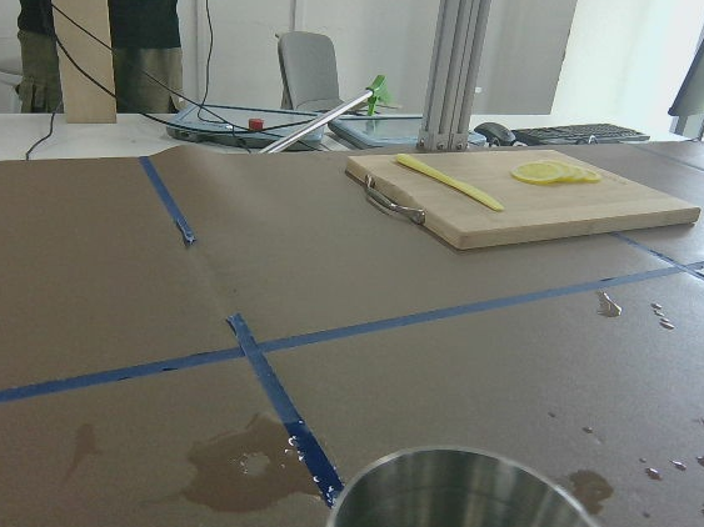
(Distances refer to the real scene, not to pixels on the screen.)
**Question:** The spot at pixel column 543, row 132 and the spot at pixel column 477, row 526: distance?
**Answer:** Around 139.4 centimetres.

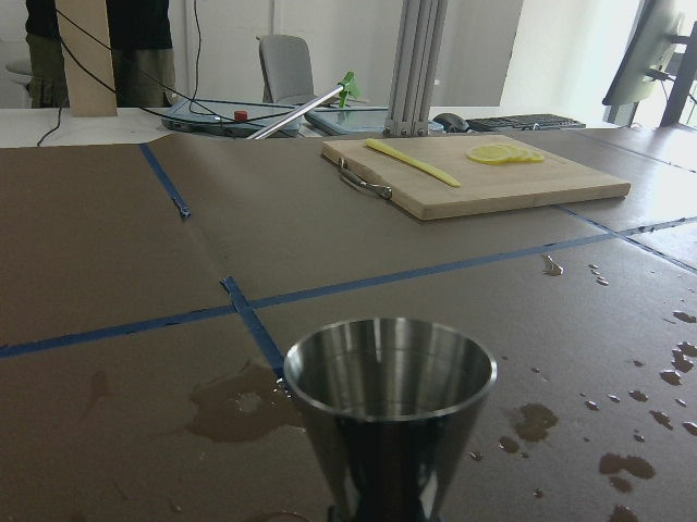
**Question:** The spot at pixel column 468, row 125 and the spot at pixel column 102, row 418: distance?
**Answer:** Around 129.8 centimetres.

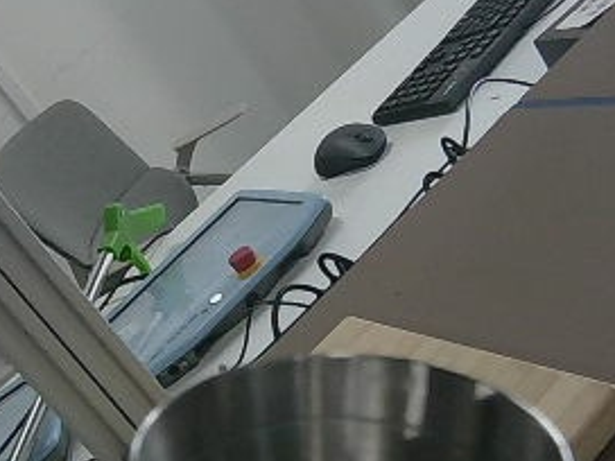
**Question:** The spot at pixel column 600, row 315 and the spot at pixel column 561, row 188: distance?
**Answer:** Around 15.5 centimetres.

